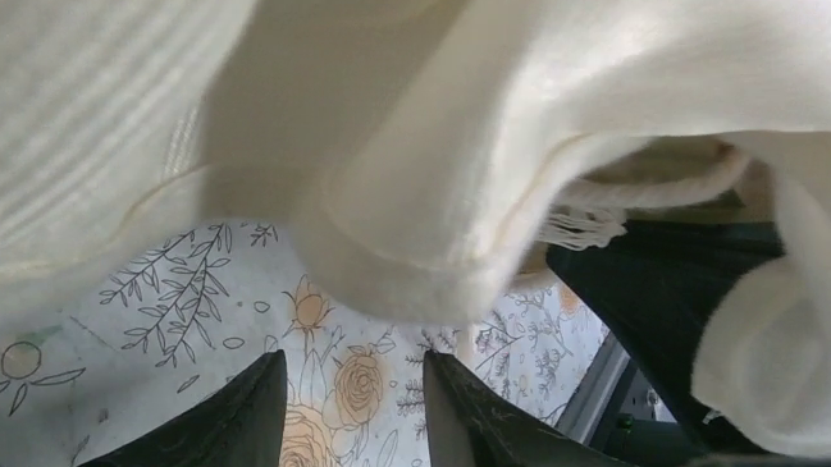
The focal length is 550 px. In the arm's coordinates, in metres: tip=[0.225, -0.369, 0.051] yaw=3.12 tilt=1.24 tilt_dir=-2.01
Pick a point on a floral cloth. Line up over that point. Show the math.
Floral cloth: at (42, 395)
Going straight down, the gripper lands at: (359, 365)
Offset right in the image: about -0.064 m
Offset up in the image: about -0.008 m
Image right, in the arm's axes = (cos(yaw), sin(yaw)) = (cos(3.12), sin(3.12)) = (-1.000, 0.022)
Image up, in the arm's axes = (-sin(yaw), cos(yaw)) = (-0.022, -1.000)
Move = offset right * image right + offset up * image up = -0.064 * (-1.000, 0.022) + (-0.008) * (-0.022, -1.000) = (0.064, 0.007) m
New position = tip + move = (0.225, -0.369) + (0.064, 0.007) = (0.289, -0.362) m
Length of the move = sqrt(0.064^2 + 0.007^2) = 0.064 m
Lined up before the move (within 0.02 m)? 0.064 >= 0.02, so no
